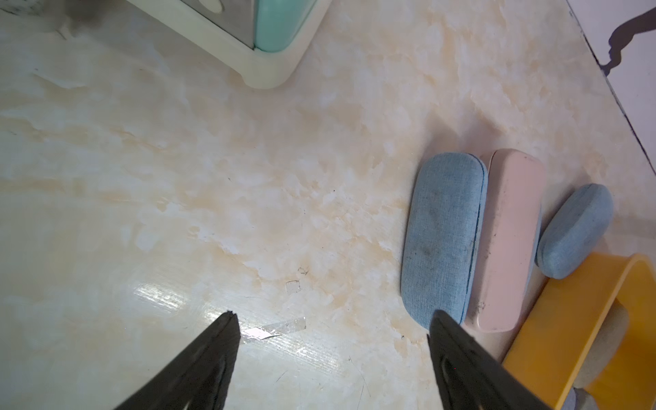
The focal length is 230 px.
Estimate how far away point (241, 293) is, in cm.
18.7
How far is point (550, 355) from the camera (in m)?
0.280
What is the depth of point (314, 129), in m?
0.198
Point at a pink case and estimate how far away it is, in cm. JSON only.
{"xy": [518, 178], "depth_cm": 20.5}
